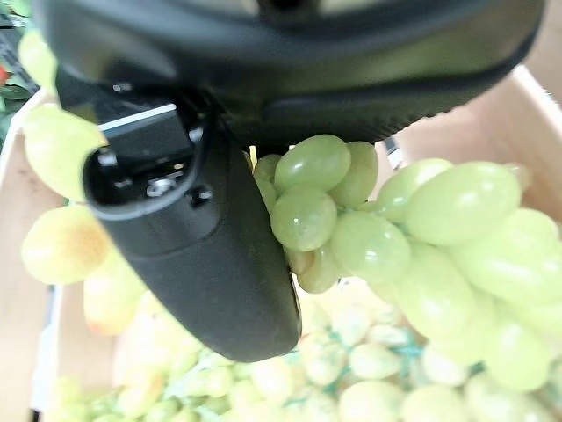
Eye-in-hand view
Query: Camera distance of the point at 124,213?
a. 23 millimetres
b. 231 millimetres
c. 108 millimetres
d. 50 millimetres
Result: d
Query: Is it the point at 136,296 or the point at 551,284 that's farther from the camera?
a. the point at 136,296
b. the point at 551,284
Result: a
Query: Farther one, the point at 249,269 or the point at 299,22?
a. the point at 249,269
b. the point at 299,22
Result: a
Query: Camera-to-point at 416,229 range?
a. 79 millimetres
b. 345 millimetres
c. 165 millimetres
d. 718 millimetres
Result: a
